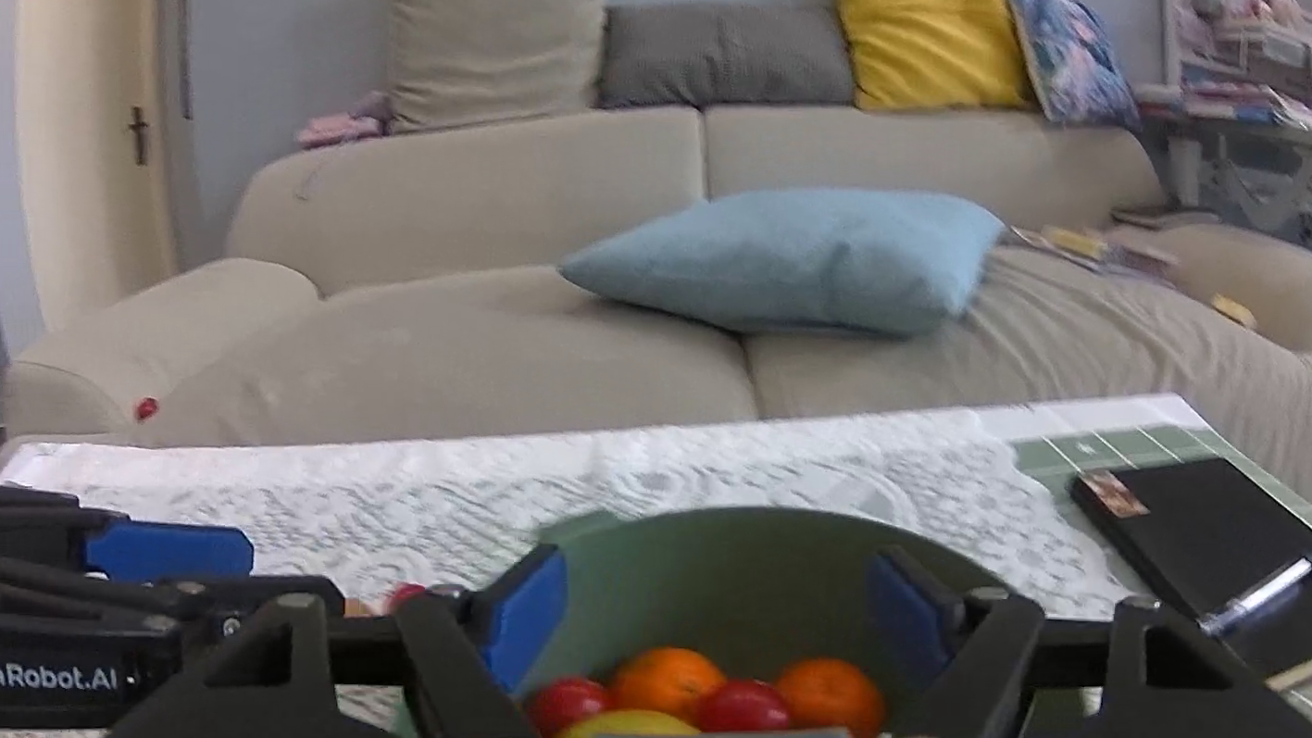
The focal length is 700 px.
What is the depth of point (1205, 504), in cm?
35.7
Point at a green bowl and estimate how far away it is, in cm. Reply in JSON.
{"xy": [757, 576], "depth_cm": 26.2}
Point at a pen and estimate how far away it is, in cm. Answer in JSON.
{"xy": [1269, 588], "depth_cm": 26.5}
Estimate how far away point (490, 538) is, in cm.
39.4
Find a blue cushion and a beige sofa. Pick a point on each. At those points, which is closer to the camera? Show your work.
Blue cushion: pixel (804, 261), depth ≈ 67.9 cm
Beige sofa: pixel (637, 326), depth ≈ 74.9 cm
Depths: 67.9 < 74.9
Answer: blue cushion
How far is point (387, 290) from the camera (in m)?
1.00
